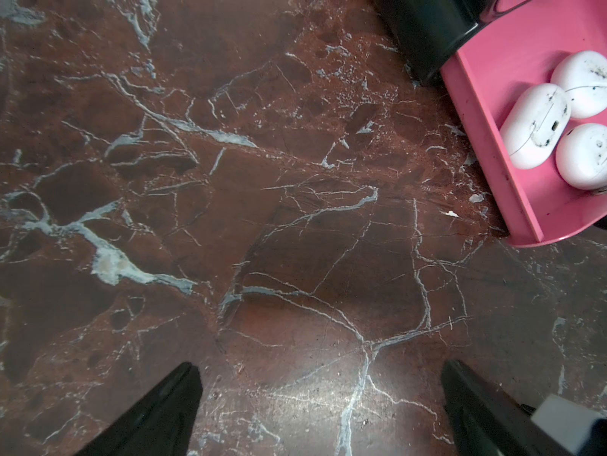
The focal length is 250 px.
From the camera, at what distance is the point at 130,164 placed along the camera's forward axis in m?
0.187

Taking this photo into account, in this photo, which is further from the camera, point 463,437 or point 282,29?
point 282,29

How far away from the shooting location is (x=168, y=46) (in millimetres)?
199

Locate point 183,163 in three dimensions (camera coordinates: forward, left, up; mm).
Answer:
(190, 86, 43)

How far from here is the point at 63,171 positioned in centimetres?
18.4

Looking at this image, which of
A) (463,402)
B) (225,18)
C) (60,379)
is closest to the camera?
(463,402)

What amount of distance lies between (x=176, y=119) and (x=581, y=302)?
0.351 metres

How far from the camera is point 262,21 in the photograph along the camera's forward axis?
0.207 m

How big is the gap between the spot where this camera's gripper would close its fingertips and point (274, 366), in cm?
9.5

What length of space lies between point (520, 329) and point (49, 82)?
1.276 feet

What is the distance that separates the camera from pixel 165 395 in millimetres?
79

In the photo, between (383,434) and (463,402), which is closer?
(463,402)

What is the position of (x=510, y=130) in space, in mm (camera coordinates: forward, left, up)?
(179, -154, 68)

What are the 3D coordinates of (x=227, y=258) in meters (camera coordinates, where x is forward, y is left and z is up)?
(0.184, 0.053, -0.020)

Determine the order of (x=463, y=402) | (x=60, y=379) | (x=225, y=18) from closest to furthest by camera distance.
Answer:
1. (x=463, y=402)
2. (x=60, y=379)
3. (x=225, y=18)

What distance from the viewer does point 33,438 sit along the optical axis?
16.5cm

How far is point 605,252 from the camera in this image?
204mm

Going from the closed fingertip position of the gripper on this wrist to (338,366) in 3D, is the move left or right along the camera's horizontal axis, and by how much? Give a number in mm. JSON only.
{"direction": "right", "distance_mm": 19}

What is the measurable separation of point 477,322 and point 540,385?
0.068 metres

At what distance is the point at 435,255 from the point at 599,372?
165 mm

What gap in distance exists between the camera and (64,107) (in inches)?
7.45

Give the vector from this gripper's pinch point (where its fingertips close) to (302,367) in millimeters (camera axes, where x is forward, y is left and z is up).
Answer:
(83, 7, -41)

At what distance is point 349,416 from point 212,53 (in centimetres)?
27.0

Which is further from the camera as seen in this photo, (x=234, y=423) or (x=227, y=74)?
(x=227, y=74)

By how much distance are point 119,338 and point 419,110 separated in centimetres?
27.0

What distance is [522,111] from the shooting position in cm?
17.9

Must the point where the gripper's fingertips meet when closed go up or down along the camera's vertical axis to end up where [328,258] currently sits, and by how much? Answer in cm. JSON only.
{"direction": "up", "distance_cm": 2.9}
